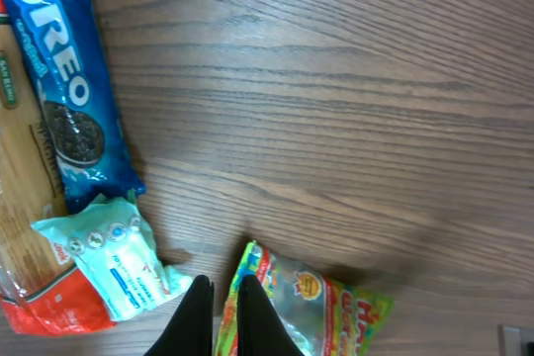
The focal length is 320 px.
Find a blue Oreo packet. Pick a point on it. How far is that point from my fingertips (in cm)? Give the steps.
Where the fingertips would meet: at (219, 292), depth ≈ 9.5 cm
Blue Oreo packet: at (52, 23), depth ≈ 17.8 cm
Forward = object depth - fingertip depth = 17.8 - 9.5 = 8.3 cm
Right of the fingertips ≈ -9.4 cm
Down from the fingertips ≈ -12.1 cm
Straight-line distance = √(forward² + right² + down²) = √(8.3² + (-9.4)² + (-12.1)²) = 17.4 cm
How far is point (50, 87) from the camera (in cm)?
19.1
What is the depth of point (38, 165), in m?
0.217
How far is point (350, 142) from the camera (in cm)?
27.2
